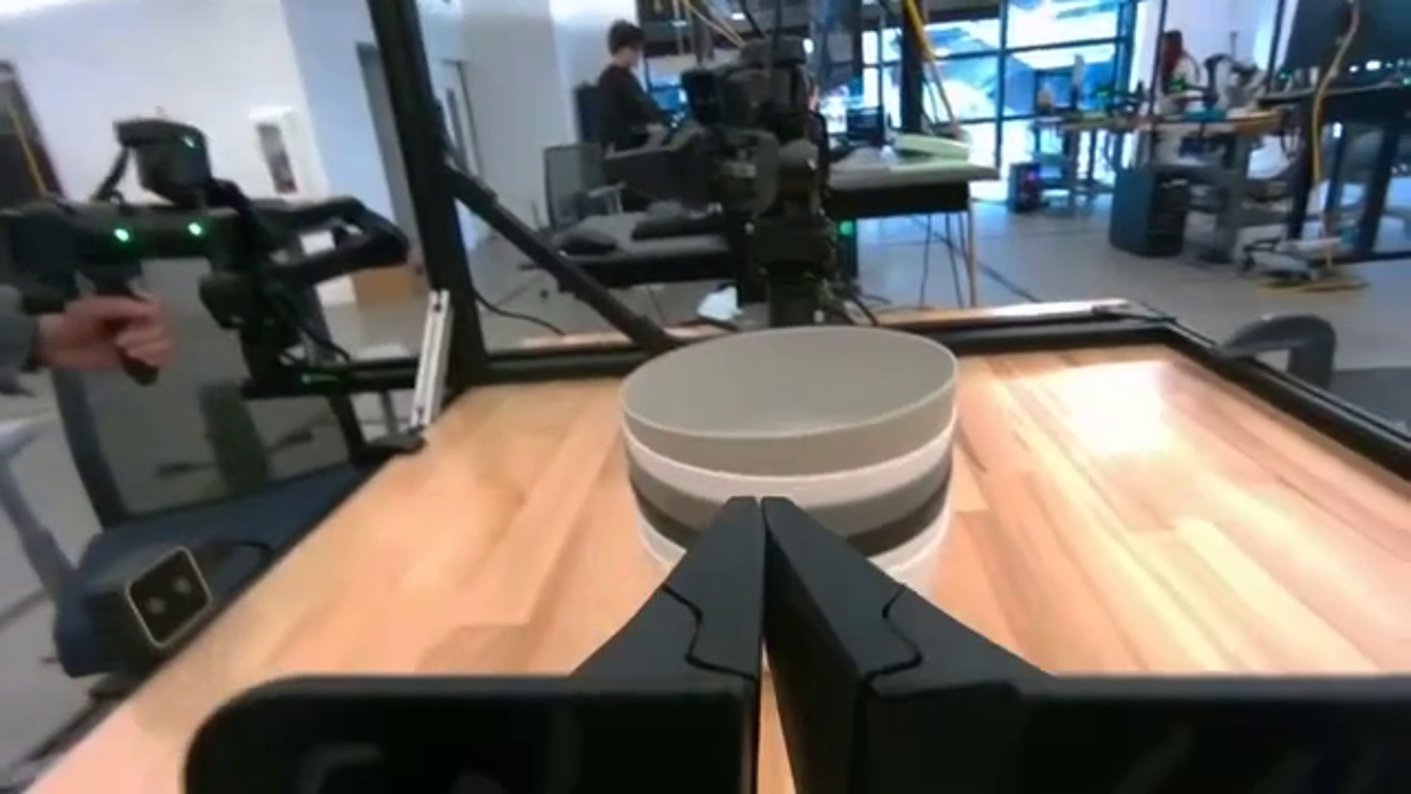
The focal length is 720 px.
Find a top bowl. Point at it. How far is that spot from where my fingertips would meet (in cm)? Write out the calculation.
Where the fingertips would meet: pixel (771, 524), depth ~ 10.9 cm
Top bowl: pixel (825, 398), depth ~ 40.3 cm
Forward = object depth - fingertip depth = 40.3 - 10.9 = 29.4 cm
Right of the fingertips ~ 5.9 cm
Down from the fingertips ~ -2.1 cm
Distance = sqrt(forward**2 + right**2 + down**2) = sqrt(29.4**2 + 5.9**2 + (-2.1)**2) = 30.1 cm
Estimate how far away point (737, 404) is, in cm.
40.0
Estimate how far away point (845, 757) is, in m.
0.07
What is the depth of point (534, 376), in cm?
79.6
